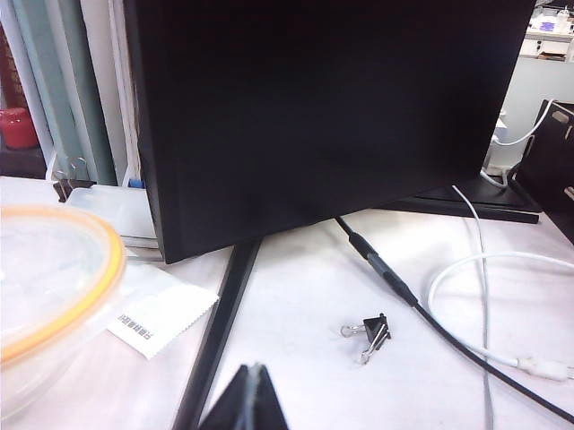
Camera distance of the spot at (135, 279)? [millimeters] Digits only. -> 341
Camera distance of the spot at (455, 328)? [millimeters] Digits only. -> 330
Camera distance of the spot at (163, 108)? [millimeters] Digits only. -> 243
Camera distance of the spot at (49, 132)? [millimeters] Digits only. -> 368
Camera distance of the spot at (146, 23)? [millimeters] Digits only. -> 216
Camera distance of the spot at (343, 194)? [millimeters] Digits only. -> 368
